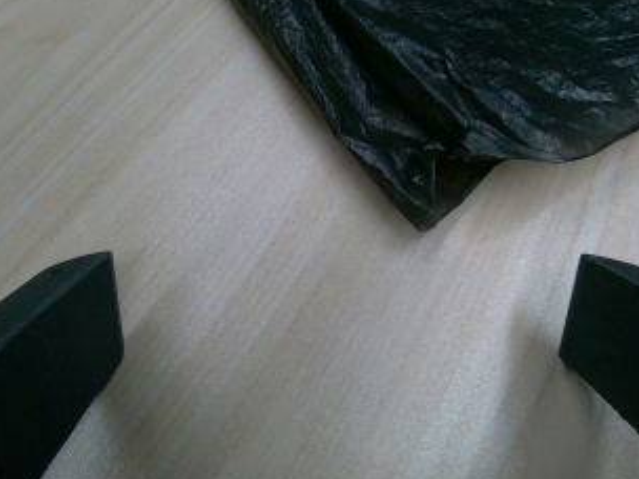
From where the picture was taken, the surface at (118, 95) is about 127 millimeters away.
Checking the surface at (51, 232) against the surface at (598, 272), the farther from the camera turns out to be the surface at (51, 232).
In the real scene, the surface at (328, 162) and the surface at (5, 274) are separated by 82 millimeters, point to point.
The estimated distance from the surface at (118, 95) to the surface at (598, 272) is 124 millimeters.
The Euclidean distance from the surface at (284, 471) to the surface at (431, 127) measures 80 millimeters.
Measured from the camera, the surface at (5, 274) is 102 millimeters away.
